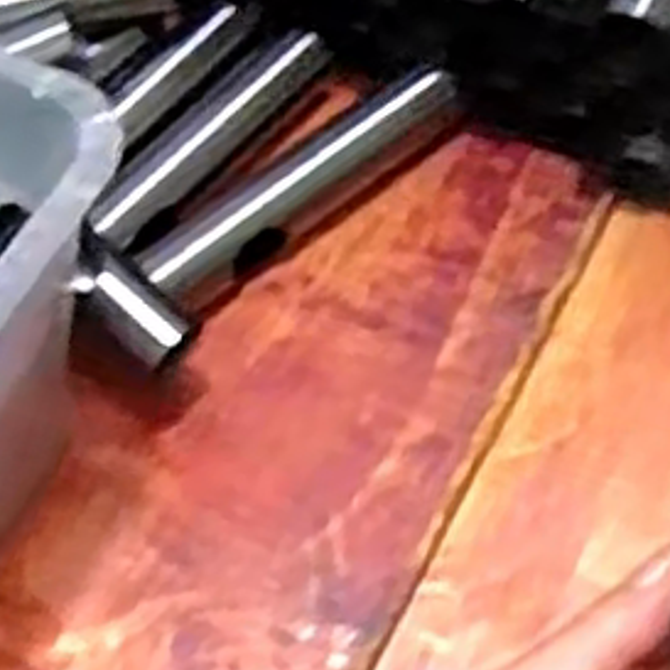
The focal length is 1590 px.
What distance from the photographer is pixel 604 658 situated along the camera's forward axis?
1.309 feet

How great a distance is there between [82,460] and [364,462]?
8.9 centimetres

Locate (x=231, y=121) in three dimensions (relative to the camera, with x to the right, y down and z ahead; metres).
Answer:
(-0.037, -0.076, 0.559)

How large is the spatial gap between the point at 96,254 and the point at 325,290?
88mm

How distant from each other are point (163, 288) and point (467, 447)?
0.362ft

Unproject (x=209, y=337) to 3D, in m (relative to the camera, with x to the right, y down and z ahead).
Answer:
(-0.042, 0.001, 0.529)

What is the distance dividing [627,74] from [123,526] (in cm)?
21.5

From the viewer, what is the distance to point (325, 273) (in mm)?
544

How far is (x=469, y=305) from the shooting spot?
1.758 ft

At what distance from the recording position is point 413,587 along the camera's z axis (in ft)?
1.587

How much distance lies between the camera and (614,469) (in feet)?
1.655

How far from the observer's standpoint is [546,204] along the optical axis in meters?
0.557

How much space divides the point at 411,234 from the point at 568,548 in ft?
0.412

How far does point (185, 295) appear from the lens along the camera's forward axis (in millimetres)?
520

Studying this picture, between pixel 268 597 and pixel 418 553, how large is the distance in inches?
1.87

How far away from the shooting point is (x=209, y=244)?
1.735ft

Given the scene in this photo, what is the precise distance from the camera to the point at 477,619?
1.563ft

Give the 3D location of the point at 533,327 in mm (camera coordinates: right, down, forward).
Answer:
(66, -3, 531)

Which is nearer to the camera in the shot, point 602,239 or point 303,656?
point 303,656
